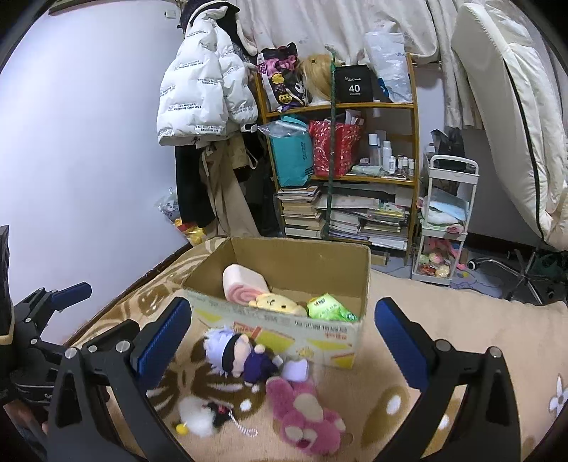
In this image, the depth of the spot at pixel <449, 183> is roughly 75 cm.
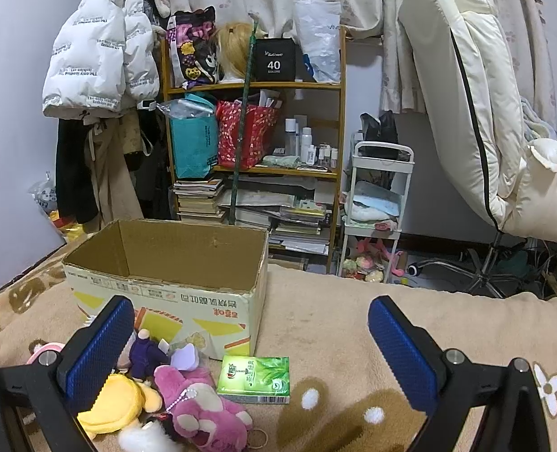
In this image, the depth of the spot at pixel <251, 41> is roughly 82 cm.
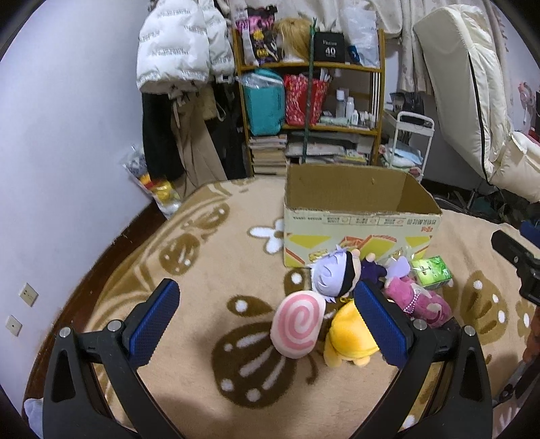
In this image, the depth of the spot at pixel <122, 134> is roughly 84 cm.
